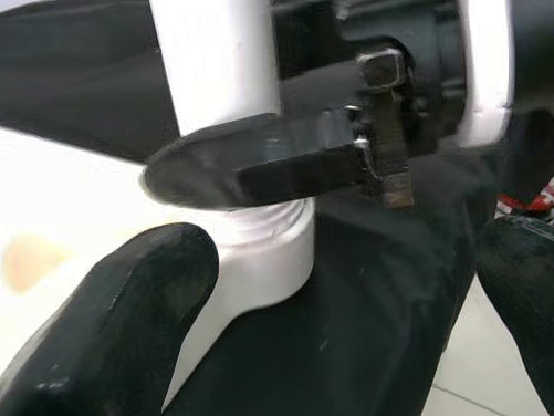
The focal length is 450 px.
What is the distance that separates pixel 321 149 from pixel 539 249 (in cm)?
6.2

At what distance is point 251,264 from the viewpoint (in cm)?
17.9

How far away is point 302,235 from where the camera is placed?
0.184m

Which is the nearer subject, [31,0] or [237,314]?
[237,314]

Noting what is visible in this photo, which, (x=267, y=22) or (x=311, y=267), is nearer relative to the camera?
(x=267, y=22)

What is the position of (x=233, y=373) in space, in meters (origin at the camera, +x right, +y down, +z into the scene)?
(-0.017, 0.064, 0.176)

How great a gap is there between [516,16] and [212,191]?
98 millimetres

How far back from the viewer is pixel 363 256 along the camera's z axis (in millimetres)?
220

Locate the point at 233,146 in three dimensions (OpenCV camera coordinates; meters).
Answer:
(-0.012, -0.018, 0.132)

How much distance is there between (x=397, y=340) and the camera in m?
0.181

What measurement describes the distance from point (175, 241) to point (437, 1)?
0.091 metres

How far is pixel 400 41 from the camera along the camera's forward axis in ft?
0.387

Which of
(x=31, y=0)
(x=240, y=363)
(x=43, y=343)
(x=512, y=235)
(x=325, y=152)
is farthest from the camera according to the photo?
(x=31, y=0)

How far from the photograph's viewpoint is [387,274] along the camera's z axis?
20.9 cm

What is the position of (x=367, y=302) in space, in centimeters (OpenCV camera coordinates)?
(4.0, 4.1, 19.7)

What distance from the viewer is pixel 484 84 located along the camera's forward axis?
11.7 centimetres

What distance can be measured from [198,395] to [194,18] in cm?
13.1

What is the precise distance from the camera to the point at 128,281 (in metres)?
0.071

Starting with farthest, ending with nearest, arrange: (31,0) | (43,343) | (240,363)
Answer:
(31,0), (240,363), (43,343)

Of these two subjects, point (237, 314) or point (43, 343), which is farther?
point (237, 314)

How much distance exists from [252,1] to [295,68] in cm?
4.0

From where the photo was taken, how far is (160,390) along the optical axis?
7.3 centimetres

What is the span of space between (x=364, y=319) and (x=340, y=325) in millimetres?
11
